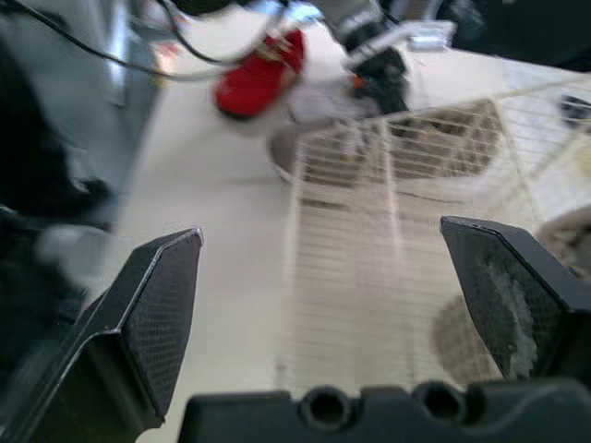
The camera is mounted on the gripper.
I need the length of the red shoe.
Approximately 13.9 cm.
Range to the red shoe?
Approximately 45.1 cm.
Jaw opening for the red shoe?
Approximately 6.6 cm.
